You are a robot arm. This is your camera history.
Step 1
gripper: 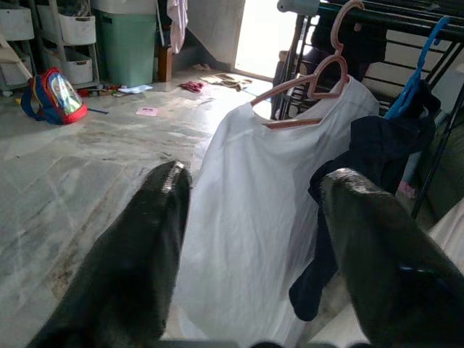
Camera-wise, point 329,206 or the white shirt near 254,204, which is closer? point 329,206
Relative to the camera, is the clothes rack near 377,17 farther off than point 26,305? no
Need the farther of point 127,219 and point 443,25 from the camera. point 443,25
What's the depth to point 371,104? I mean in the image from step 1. 48.1 cm
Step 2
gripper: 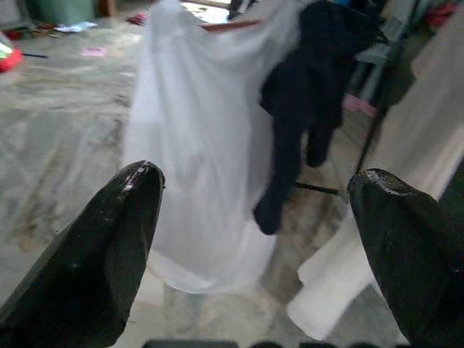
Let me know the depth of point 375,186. 8.6 cm
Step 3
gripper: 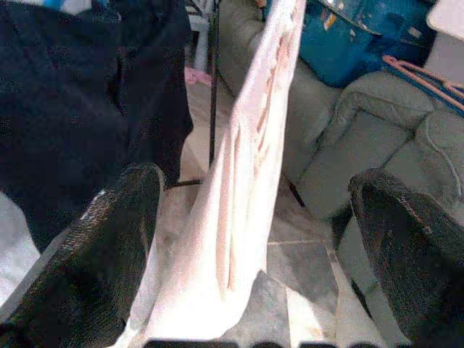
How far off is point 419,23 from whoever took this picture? 81.9 cm
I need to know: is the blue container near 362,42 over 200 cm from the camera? no
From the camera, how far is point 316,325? 83.6 cm
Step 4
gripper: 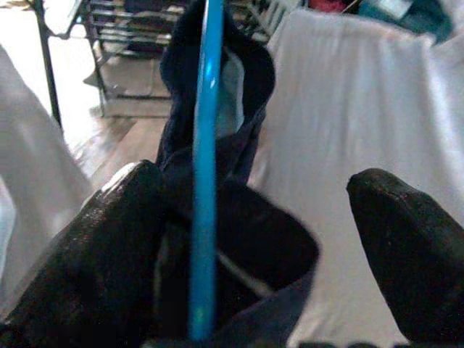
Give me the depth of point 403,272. 7.1 cm
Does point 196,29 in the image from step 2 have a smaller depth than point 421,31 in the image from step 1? yes
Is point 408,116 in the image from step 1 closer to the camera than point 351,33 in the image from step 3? yes
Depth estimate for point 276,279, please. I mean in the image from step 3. 90.2 cm
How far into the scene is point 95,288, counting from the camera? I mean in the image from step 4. 6.0 cm
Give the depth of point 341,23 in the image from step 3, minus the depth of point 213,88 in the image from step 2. 46.5 cm
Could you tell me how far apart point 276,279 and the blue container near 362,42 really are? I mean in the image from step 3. 73.5 cm
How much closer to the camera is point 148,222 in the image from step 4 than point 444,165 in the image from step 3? 57.0 cm
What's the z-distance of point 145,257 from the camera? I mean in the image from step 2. 8.6 cm
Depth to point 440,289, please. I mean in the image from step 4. 6.0 cm
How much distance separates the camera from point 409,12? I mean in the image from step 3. 80.0 cm
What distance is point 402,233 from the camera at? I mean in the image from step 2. 7.2 cm
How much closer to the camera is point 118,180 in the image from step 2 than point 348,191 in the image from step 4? 2.2 cm
